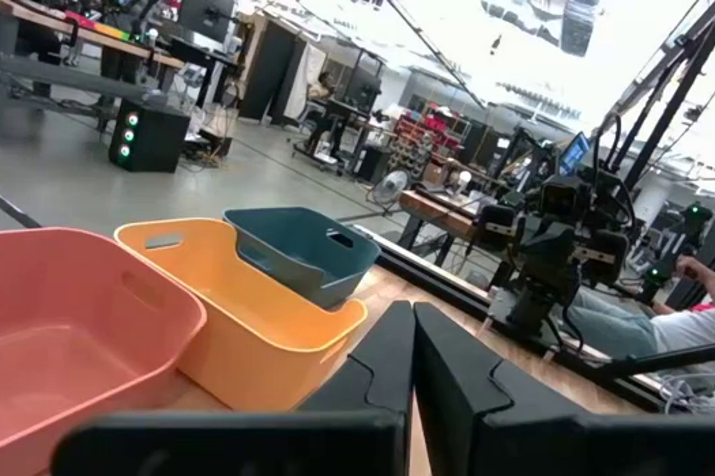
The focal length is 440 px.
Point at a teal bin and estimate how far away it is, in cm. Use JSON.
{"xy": [297, 245], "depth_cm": 64.9}
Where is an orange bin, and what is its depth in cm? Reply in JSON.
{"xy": [263, 352], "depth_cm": 30.3}
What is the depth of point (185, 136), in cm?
350.9
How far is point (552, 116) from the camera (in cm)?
471.2
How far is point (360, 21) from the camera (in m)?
4.885
